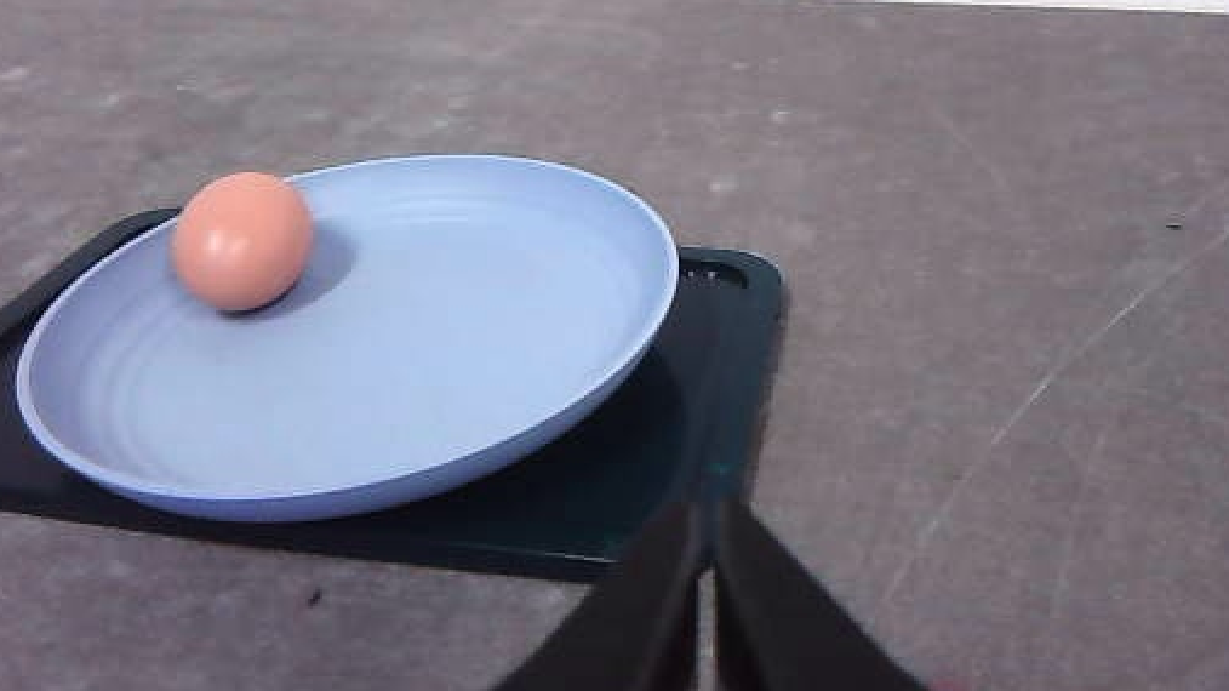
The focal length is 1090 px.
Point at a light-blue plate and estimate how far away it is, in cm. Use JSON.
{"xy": [478, 294], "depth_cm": 38.9}
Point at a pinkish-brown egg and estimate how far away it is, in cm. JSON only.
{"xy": [248, 231], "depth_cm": 36.7}
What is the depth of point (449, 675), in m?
0.262
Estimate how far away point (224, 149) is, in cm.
52.1
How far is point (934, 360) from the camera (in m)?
0.369
